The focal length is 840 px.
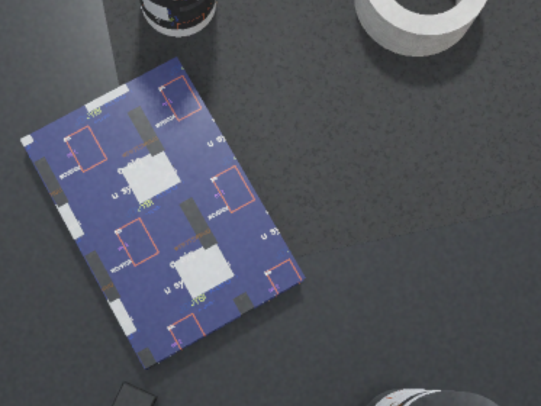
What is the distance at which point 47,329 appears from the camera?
2.311 feet

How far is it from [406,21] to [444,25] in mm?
32

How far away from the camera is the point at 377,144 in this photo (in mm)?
752

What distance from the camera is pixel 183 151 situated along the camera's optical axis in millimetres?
719

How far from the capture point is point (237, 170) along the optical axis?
0.718 meters

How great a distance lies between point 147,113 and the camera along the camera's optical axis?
72.5cm

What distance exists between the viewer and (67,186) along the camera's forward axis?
70.8cm

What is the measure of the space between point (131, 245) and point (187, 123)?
0.116m

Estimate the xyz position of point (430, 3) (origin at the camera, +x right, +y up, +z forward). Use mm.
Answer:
(146, 183, 782)

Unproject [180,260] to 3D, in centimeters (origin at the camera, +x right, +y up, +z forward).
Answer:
(-7.6, -4.8, 69.9)

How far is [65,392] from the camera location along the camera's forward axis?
694 mm

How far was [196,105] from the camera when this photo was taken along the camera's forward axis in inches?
28.68

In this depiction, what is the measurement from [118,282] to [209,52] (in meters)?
0.225

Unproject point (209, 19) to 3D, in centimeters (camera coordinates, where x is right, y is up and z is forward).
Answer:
(-5.6, 16.6, 76.5)

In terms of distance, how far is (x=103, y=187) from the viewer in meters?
0.709
